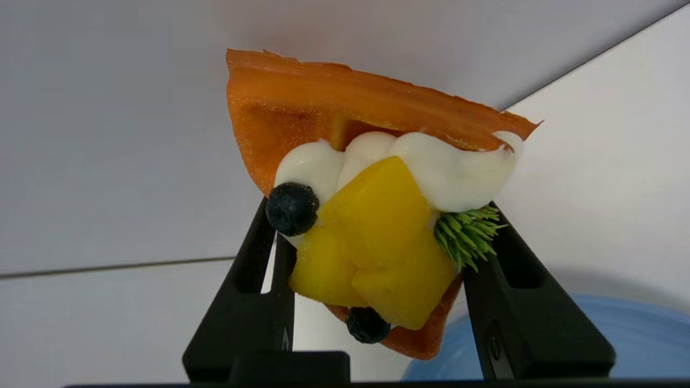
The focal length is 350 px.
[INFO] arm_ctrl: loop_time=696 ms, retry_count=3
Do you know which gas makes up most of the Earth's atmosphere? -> Nitrogen makes up most of the Earth's atmosphere.
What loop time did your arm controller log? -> The logged loop time was 696 ms.
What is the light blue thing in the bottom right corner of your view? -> Part of a blue plate
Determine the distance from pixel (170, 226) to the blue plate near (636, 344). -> ~253 mm
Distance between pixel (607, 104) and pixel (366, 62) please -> ~120 mm
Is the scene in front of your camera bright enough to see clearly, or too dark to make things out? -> Bright enough to see clearly
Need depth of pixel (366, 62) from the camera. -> ~133 mm
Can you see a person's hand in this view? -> No
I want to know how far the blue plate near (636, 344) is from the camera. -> ~144 mm
